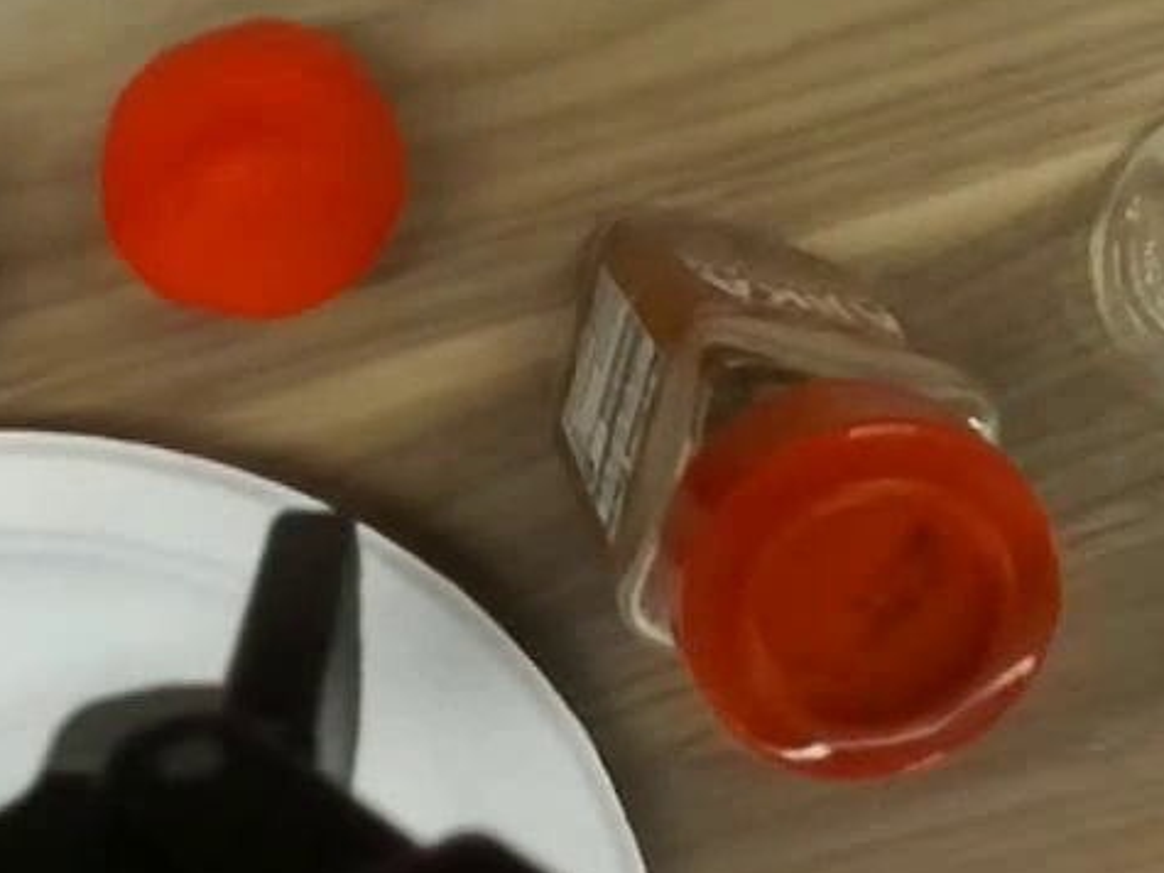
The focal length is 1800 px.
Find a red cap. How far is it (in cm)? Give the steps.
Position in the image: (253, 180)
Opposite edges: (105, 222), (396, 125)
Apparent size = sqrt((396 - 105)^2 + (222 - 125)^2) = 307 px
Actual size: about 4.3 cm
Depth = focal length * actual size / apparent size = 1800 * 4.3 / 307 = 25.2 cm
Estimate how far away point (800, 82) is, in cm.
29.2
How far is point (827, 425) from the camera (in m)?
0.198
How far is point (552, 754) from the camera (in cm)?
30.0
